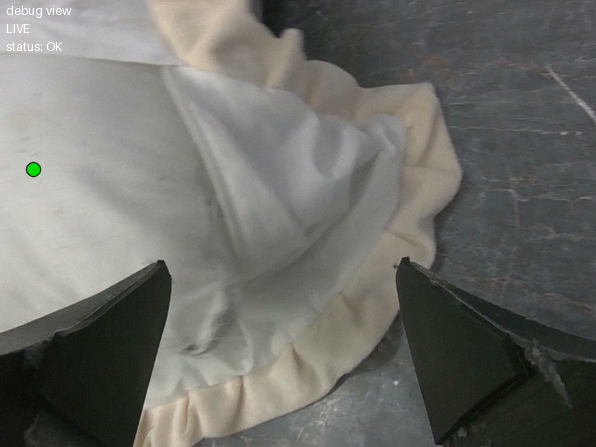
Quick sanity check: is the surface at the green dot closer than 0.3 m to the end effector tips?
yep
